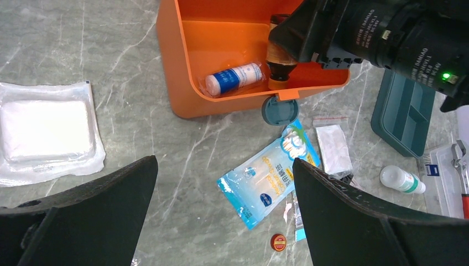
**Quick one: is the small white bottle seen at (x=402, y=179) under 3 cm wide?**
no

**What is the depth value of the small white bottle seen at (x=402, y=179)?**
about 18.3 in

